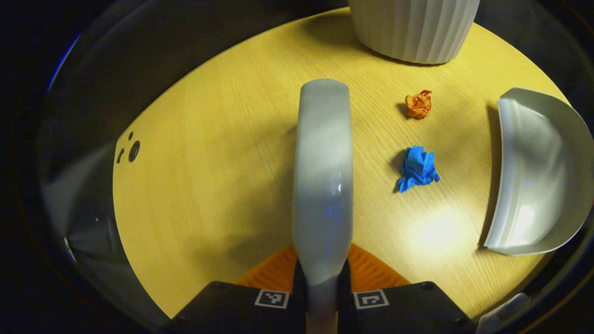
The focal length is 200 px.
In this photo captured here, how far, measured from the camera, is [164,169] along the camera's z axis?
9.86 inches

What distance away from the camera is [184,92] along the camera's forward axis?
30.5cm

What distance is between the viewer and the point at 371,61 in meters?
0.218

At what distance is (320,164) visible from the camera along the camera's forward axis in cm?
10.5

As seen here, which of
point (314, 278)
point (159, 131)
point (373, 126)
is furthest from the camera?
point (159, 131)

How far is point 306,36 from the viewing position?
0.276m

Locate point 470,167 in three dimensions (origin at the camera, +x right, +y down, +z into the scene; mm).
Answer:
(180, 3, 139)

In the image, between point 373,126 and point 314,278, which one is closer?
point 314,278

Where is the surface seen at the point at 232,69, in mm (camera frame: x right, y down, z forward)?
(-120, -192, 285)

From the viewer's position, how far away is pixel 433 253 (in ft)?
0.415

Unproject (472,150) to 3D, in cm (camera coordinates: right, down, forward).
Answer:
(18.9, -1.7, 14.2)

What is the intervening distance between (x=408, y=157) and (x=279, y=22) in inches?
15.99

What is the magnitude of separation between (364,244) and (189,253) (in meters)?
0.208

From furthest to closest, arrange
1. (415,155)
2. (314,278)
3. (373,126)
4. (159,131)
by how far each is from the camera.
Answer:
(159,131) > (373,126) > (415,155) > (314,278)

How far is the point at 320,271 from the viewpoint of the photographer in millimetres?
91

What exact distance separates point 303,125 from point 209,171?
161 millimetres

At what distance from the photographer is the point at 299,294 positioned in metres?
0.077

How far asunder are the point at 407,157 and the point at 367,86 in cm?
11.8

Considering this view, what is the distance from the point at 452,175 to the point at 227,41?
460 mm

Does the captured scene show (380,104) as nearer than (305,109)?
No

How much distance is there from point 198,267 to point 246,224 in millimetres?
104

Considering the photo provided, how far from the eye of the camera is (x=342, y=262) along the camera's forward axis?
95 mm

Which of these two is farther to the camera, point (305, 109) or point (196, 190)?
point (196, 190)
